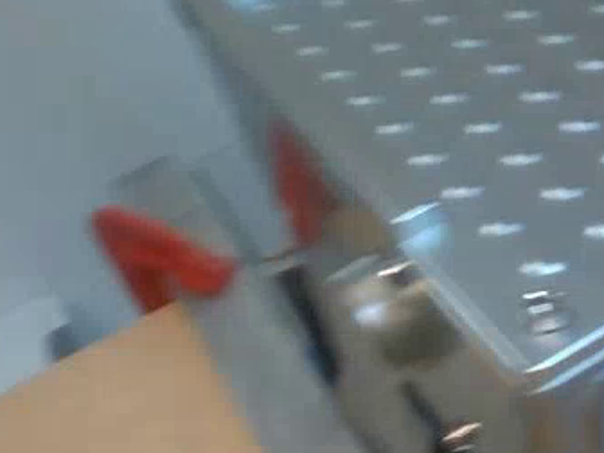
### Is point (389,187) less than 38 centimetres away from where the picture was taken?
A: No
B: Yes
B

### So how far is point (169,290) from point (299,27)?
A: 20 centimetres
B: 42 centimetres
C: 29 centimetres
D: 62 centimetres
B

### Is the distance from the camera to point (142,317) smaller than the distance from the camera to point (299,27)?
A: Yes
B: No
B

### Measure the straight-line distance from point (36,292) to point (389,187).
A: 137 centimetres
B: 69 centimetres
B

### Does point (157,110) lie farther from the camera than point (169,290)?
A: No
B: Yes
B

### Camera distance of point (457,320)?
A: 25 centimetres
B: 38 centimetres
A

